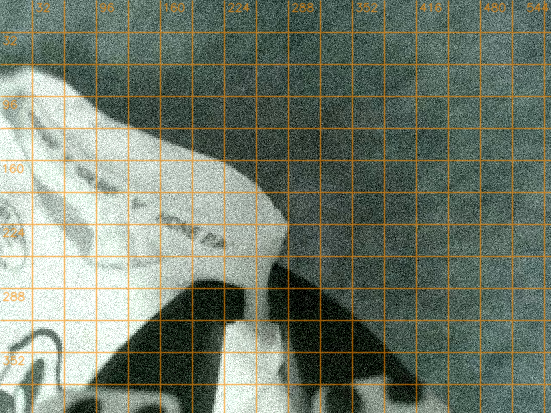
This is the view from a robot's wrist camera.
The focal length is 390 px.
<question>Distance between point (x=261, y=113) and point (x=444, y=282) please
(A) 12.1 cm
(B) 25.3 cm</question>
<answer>(A)</answer>
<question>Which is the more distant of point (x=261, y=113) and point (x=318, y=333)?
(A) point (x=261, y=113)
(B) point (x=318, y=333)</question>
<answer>(A)</answer>
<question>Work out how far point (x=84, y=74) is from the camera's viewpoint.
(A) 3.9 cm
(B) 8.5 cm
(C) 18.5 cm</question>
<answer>(C)</answer>
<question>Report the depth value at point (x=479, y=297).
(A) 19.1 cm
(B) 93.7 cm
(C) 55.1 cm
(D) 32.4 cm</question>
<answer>(A)</answer>
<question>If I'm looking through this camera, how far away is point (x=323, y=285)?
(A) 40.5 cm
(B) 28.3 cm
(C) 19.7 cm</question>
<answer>(C)</answer>
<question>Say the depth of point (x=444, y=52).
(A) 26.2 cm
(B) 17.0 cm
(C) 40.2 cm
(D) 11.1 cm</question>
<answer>(B)</answer>
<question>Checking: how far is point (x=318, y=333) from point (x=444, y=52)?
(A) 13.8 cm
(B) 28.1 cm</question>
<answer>(A)</answer>
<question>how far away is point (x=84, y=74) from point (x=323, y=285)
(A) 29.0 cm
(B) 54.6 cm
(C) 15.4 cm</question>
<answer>(C)</answer>
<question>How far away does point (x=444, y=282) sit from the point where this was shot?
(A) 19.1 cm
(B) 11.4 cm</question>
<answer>(A)</answer>
